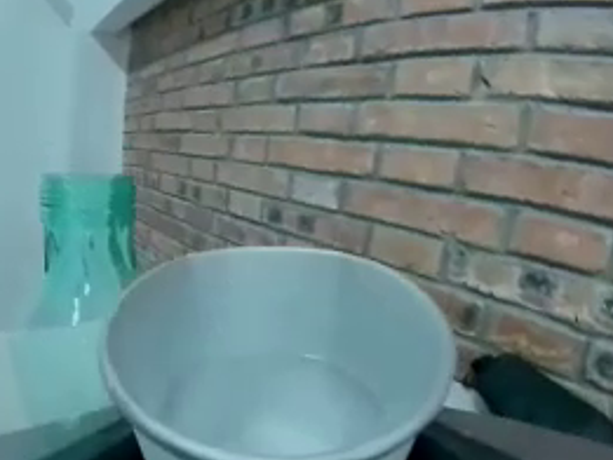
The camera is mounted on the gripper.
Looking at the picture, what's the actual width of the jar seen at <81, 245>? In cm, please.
6 centimeters, roughly.
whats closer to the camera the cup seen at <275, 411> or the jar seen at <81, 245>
the cup
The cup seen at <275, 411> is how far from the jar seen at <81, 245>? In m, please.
That's roughly 0.16 meters.
